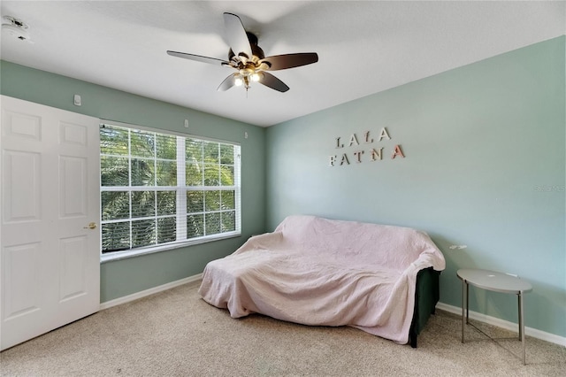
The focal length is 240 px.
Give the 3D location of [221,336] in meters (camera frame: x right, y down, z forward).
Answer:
(-0.55, 1.32, 2.11)

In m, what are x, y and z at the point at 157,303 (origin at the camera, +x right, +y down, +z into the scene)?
(-1.46, 1.34, 2.77)

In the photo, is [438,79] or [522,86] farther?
[438,79]

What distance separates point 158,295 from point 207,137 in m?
2.26

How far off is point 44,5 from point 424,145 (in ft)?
11.3

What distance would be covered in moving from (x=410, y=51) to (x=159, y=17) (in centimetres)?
206

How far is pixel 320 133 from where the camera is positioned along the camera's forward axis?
3.64 m

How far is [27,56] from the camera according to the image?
211cm

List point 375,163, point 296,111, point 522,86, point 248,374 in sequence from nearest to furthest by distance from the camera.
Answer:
1. point 248,374
2. point 522,86
3. point 375,163
4. point 296,111

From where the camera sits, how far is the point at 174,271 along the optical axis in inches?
129

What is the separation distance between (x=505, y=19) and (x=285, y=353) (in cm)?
302

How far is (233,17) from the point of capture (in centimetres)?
141

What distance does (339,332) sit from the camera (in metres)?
2.15

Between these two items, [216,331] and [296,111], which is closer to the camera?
[216,331]

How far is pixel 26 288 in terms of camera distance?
207cm

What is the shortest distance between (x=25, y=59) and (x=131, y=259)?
2.22 meters

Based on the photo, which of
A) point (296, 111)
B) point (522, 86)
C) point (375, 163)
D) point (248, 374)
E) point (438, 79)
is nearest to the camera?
point (248, 374)

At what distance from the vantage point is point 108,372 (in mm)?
1721

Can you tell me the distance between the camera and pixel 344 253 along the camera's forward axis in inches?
114

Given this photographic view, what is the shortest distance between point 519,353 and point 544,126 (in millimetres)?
1868

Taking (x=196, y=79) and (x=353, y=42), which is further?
(x=196, y=79)

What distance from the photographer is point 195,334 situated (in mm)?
2154

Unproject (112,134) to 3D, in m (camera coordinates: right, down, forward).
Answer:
(-2.03, -0.65, 2.83)
